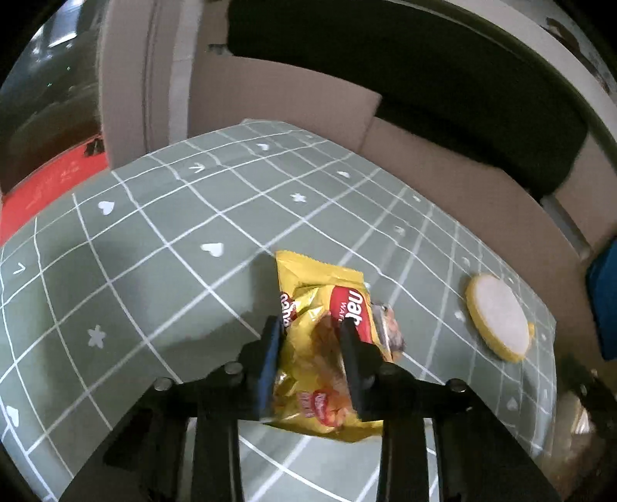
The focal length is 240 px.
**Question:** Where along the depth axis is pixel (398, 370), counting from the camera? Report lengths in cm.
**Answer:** 7.5cm

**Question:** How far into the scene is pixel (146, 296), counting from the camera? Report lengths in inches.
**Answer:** 4.5in

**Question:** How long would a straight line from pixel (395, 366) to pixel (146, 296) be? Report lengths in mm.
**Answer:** 132mm

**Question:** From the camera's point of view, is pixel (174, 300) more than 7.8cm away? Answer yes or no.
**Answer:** yes

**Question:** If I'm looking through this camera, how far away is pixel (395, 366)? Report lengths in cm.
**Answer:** 7.7cm

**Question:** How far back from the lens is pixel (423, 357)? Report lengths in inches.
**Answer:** 5.5in

